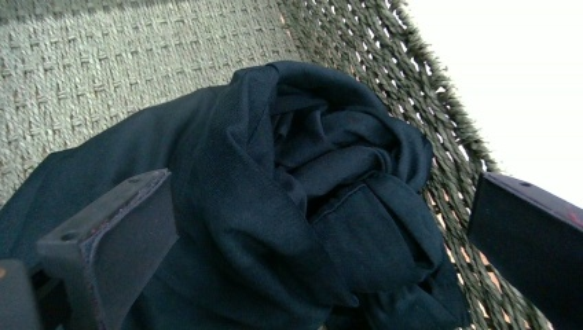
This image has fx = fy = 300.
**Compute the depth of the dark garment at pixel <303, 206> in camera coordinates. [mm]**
That's 124 millimeters.

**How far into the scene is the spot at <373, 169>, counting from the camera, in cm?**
13.3 centimeters.

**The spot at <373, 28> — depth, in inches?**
The spot at <373, 28> sits about 6.4 inches away.

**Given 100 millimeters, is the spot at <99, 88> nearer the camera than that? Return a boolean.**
False

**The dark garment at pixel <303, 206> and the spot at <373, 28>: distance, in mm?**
108 millimeters or so.

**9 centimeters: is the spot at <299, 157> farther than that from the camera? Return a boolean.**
True

